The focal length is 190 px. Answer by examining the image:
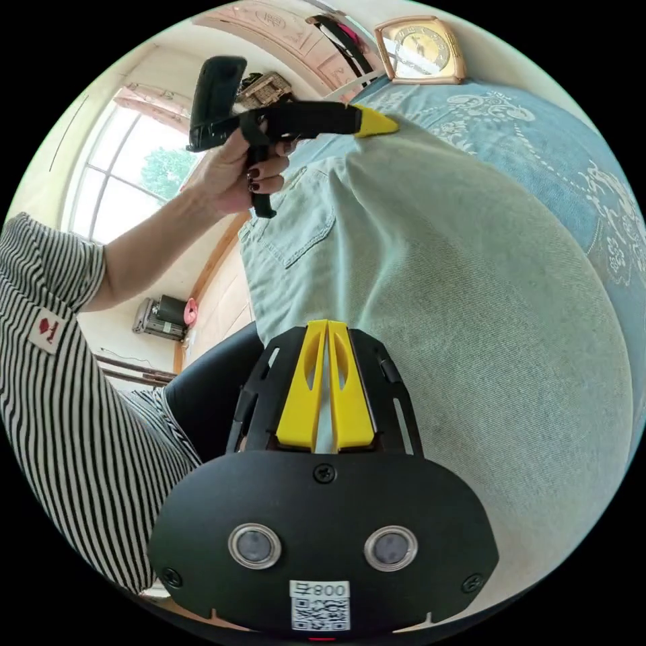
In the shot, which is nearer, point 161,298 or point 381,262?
point 381,262

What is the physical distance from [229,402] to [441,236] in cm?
35.7

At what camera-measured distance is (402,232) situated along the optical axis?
148 millimetres

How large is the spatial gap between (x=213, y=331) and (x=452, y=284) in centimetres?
230.8

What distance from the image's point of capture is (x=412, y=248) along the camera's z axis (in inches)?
5.48

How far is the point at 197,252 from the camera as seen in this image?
2.600 meters

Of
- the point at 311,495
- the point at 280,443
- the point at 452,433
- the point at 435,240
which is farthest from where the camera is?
the point at 435,240

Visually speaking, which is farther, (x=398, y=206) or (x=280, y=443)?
(x=398, y=206)

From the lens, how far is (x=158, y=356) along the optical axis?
2662 mm

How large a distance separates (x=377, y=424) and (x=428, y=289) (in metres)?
0.111

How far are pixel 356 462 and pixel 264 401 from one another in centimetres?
4.2

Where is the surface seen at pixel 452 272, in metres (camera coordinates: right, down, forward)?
(0.099, -0.043, 0.120)

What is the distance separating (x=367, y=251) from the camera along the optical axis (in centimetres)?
17.0

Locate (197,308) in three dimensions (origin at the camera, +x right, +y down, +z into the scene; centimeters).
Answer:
(-216.0, -34.6, 286.3)

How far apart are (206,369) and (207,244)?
125.54 inches

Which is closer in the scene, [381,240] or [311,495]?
[311,495]

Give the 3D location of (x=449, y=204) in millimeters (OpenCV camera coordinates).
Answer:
(109, -105, 119)

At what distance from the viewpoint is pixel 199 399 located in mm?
276

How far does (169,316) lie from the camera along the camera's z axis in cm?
273.0

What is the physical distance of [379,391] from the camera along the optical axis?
0.247 feet

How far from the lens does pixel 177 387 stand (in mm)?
289

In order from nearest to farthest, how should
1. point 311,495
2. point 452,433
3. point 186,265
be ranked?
point 311,495, point 452,433, point 186,265

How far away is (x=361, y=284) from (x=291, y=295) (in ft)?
0.343
